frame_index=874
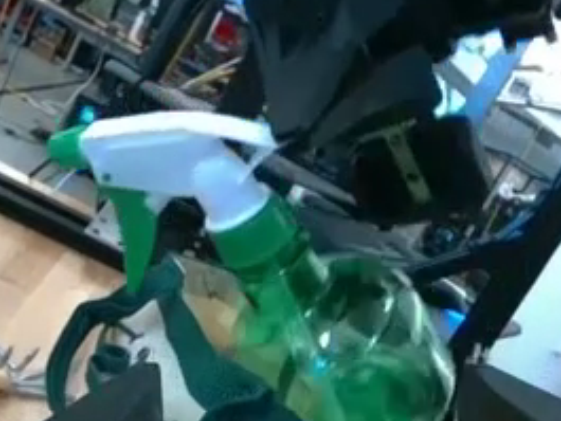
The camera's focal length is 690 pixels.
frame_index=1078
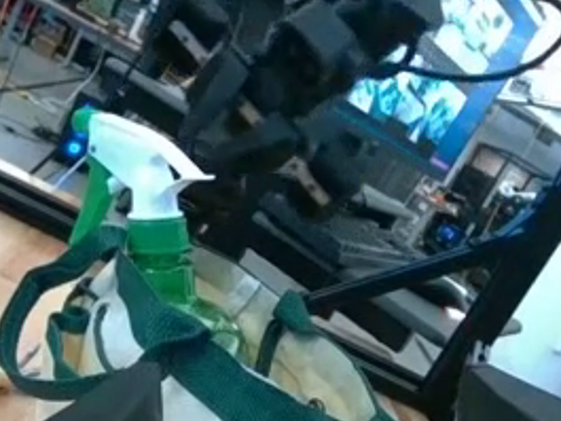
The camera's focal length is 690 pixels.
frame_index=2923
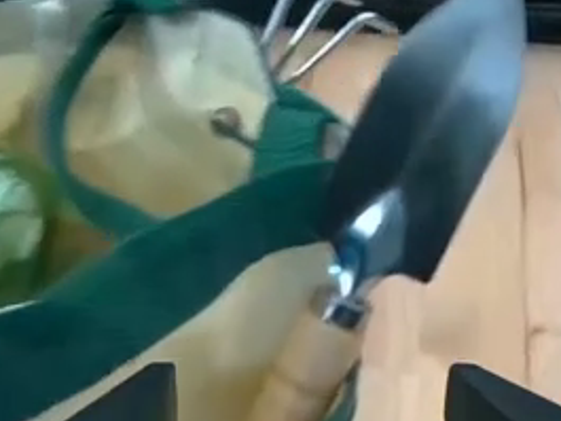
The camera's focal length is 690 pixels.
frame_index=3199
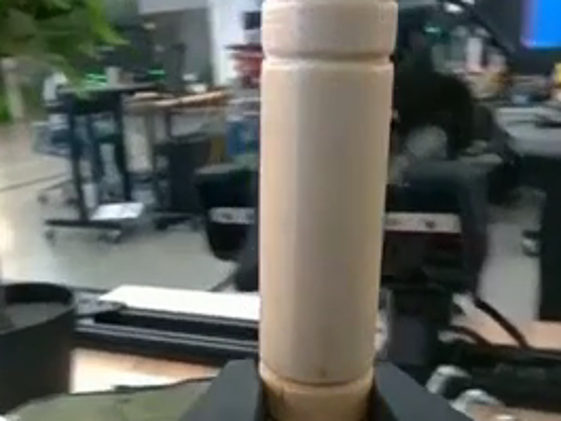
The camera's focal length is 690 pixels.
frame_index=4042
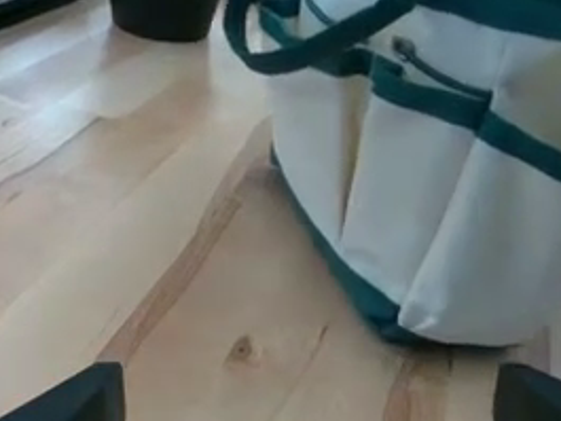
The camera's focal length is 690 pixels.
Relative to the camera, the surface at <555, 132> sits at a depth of 22 cm.
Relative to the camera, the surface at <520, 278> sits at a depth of 25 cm.
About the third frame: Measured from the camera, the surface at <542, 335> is 31 cm away.
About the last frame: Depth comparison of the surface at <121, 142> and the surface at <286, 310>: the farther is the surface at <121, 142>.
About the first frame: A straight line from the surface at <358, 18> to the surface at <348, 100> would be 3 cm long.
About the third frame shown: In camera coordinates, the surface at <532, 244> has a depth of 36 cm.
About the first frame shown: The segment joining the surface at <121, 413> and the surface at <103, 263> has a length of 60 cm.
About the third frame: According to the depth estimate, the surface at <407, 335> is 31 cm from the camera.
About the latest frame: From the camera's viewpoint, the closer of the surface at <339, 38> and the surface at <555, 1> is the surface at <555, 1>.
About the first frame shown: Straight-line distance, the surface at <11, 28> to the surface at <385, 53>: 457 cm.
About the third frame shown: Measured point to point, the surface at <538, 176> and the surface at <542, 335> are 12 cm apart.
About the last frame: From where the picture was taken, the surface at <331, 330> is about 28 cm away.
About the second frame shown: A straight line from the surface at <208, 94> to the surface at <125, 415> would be 40 cm long.
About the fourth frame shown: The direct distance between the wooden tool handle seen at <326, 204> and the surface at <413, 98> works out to 37 cm.
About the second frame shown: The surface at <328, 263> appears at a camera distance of 90 cm.
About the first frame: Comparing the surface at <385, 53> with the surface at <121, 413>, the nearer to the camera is the surface at <121, 413>.
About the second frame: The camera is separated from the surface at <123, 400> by 9 cm.
